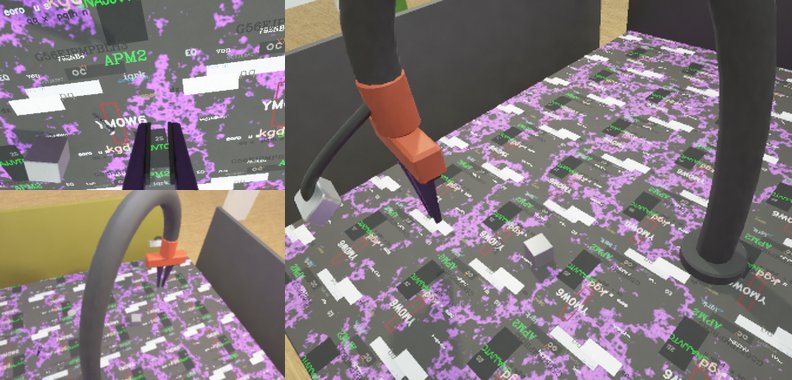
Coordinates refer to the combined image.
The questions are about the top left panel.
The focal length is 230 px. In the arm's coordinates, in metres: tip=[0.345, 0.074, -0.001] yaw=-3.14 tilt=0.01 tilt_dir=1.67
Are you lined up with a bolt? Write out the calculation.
Bolt: pixel (106, 125)
Spot straight below the gripper: (158, 70)
Error right in the picture ≈ -0.053 m
Error up in the picture ≈ -0.063 m
Picture right, in the arm's axes = (cos(yaw), sin(yaw)) = (cos(-3.14), sin(-3.14)) = (-1.000, -0.002)
Picture up, in the arm's axes = (-sin(yaw), cos(yaw)) = (0.002, -1.000)
Move = error right · picture right + error up · picture up = -0.053 · (-1.000, -0.002) + (-0.063) · (0.002, -1.000) = (0.053, 0.063) m
Target = tip + move = (0.345, 0.074) + (0.053, 0.063) = (0.398, 0.137) m
Length of the move = √(0.053² + 0.063²) = 0.082 m
Lined up (within 0.02 m)? 0.082 ≥ 0.02, so no
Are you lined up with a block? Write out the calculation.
Block: pixel (47, 159)
Spot straight below the gripper: (158, 70)
Error right in the picture ≈ -0.108 m
Error up in the picture ≈ -0.084 m
Picture right, in the arm's axes = (cos(yaw), sin(yaw)) = (cos(-3.14), sin(-3.14)) = (-1.000, -0.002)
Picture up, in the arm's axes = (-sin(yaw), cos(yaw)) = (0.002, -1.000)
Move = error right · picture right + error up · picture up = -0.108 · (-1.000, -0.002) + (-0.084) · (0.002, -1.000) = (0.108, 0.084) m
Target = tip + move = (0.345, 0.074) + (0.108, 0.084) = (0.453, 0.158) m
Length of the move = √(0.108² + 0.084²) = 0.137 m
Lined up (within 0.02 m)? 0.137 ≥ 0.02, so no
